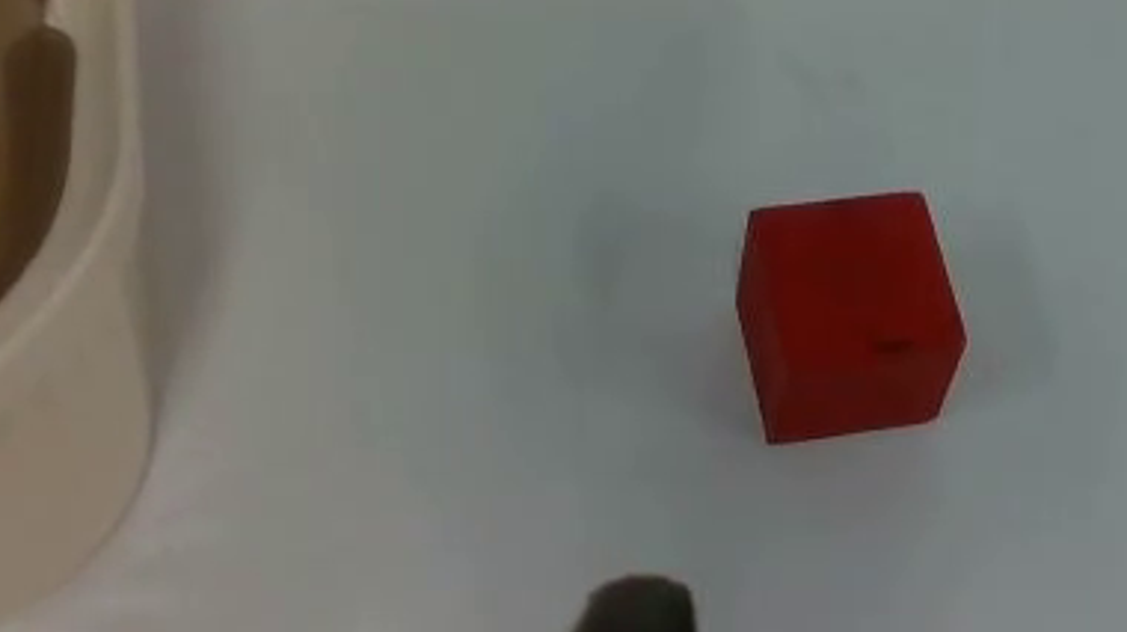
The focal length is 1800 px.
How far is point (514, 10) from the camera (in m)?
0.592
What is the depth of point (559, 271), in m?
0.535
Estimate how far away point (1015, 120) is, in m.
0.586
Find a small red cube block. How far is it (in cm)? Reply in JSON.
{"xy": [846, 298], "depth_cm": 47.9}
